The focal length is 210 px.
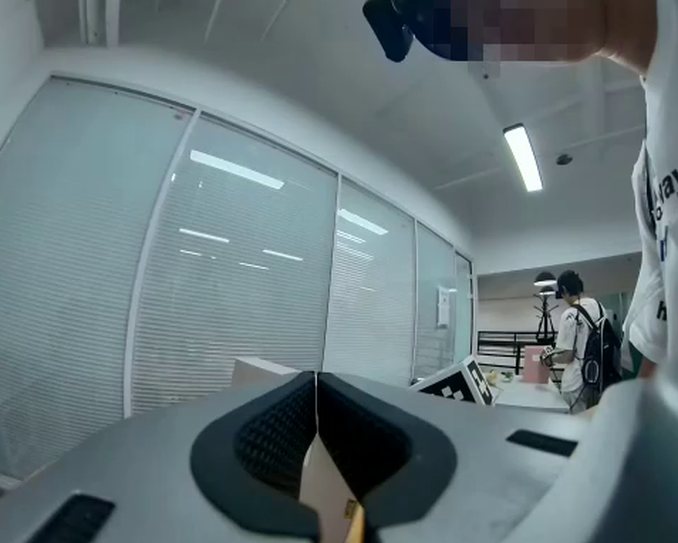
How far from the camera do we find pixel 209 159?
3.272 feet

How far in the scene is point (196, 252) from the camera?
0.937 m

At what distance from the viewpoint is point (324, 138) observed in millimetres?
1600

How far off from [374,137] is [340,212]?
116.3 centimetres

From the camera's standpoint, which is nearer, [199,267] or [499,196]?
[199,267]

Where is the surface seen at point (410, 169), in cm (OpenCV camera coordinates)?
(89.4, -124.9, 246.5)

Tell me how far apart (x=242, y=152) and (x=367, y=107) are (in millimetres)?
1736

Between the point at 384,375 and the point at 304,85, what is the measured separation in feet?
8.735

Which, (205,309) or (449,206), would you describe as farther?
(449,206)

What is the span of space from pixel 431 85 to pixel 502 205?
2717mm

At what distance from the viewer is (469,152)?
264.4cm

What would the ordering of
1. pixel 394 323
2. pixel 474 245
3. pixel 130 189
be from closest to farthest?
pixel 130 189
pixel 394 323
pixel 474 245

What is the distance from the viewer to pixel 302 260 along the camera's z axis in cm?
133.9

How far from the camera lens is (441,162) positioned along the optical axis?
2.917 m

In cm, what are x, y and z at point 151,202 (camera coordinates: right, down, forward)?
(-91.1, -34.0, 79.7)

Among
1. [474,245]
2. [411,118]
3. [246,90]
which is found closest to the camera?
[246,90]

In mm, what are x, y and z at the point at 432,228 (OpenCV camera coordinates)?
(1175, -536, 2567)

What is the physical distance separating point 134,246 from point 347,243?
4.379 ft

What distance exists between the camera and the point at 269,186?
1.234 metres

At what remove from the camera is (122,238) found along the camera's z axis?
0.705 m

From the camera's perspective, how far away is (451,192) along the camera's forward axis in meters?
3.255

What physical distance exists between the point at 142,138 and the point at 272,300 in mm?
1171

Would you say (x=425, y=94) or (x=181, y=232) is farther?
(x=425, y=94)
